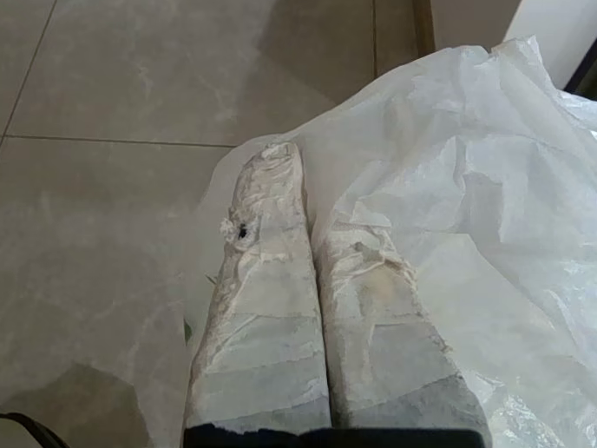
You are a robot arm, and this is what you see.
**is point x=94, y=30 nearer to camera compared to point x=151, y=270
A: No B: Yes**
A

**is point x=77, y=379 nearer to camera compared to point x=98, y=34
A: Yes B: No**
A

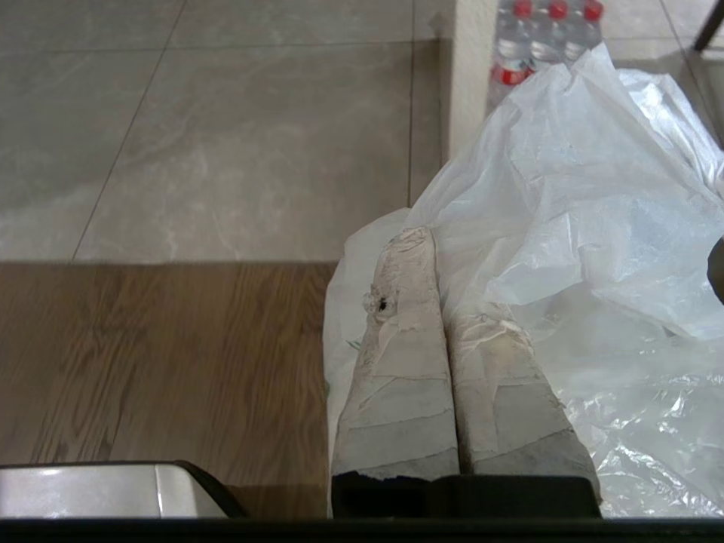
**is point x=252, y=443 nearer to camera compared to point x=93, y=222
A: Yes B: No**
A

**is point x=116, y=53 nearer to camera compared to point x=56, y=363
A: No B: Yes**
A

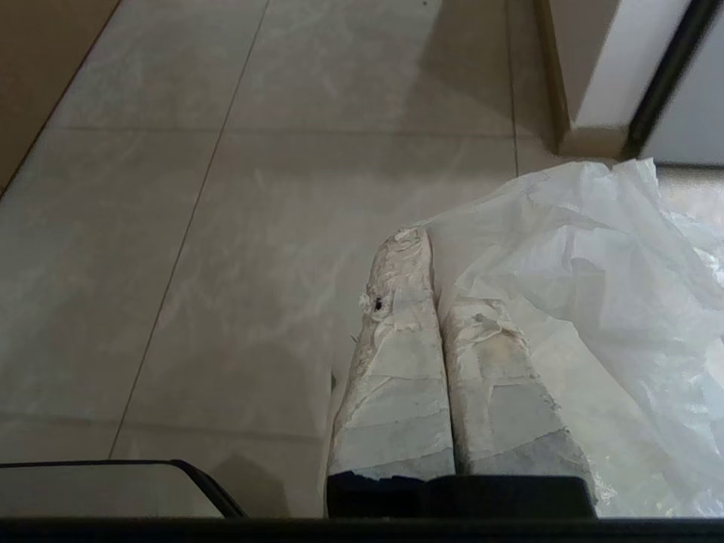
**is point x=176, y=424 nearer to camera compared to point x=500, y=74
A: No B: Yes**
B

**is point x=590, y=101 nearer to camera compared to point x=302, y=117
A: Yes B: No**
A

